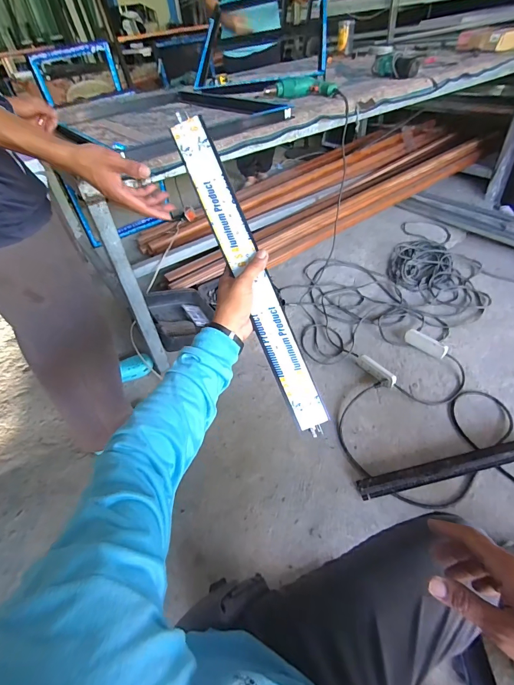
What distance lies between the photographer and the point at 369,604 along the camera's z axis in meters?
0.445

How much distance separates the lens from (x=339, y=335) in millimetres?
1421

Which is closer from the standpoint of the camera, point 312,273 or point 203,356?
point 203,356

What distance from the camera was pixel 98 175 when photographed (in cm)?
51.0

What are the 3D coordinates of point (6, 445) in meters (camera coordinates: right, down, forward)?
(-0.875, 0.359, 1.186)

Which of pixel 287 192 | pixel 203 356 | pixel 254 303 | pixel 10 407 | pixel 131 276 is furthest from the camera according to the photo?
pixel 287 192

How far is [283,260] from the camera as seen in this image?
1.891 metres

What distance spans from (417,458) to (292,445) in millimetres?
369

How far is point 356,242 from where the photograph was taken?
6.409 feet

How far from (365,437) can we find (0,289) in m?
1.035

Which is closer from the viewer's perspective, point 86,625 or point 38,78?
point 86,625

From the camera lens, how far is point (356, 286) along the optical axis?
1665 mm

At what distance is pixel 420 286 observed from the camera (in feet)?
5.300

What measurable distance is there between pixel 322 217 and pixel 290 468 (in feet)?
4.957

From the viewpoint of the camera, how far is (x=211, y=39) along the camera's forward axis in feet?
5.647

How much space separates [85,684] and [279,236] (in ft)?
6.371

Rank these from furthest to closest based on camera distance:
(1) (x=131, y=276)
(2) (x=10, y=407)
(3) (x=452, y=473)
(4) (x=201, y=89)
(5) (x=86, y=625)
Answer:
(4) (x=201, y=89)
(2) (x=10, y=407)
(1) (x=131, y=276)
(3) (x=452, y=473)
(5) (x=86, y=625)

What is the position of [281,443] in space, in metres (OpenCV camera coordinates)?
(0.078, 0.322, 1.089)

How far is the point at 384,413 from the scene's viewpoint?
1.133 m

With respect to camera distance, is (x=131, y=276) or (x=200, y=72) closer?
(x=131, y=276)

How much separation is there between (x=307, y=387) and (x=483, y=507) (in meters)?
0.737

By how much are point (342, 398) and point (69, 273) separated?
0.910 m

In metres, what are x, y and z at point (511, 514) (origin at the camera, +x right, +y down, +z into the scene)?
(0.665, 0.450, 0.887)
